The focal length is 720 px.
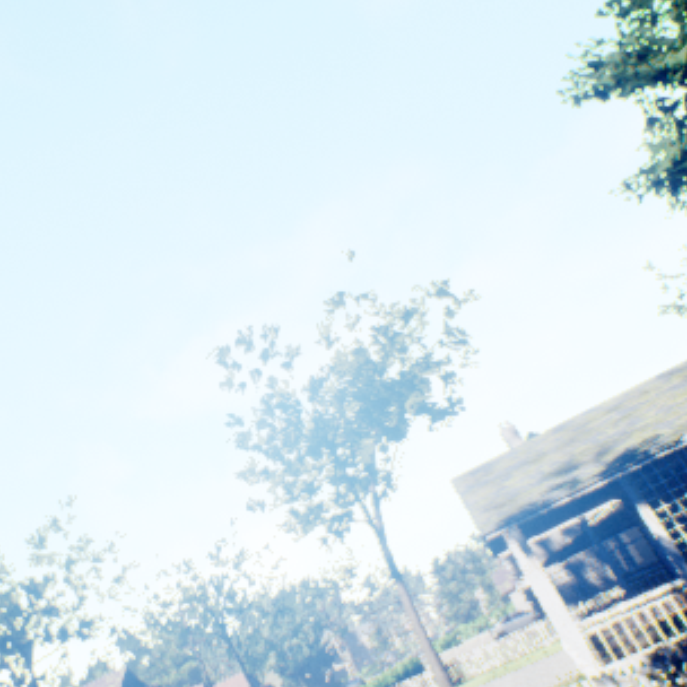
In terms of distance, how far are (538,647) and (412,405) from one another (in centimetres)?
1499

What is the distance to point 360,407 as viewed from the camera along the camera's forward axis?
141 feet

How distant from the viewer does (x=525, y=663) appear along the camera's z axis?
115 feet

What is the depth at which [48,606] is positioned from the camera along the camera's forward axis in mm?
44430

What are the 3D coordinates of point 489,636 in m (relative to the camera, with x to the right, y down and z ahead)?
(12.39, 26.50, 65.40)

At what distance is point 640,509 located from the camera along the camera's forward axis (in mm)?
16377

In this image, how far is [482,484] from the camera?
20.1m

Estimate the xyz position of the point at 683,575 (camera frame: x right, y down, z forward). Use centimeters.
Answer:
(676, 487, 1582)

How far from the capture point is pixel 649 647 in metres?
15.5

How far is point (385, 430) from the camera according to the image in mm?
45596

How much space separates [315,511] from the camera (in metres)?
41.2

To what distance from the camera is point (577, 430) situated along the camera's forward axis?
20.7 meters

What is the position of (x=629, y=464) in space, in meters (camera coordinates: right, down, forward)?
(5.75, 2.65, 16.15)
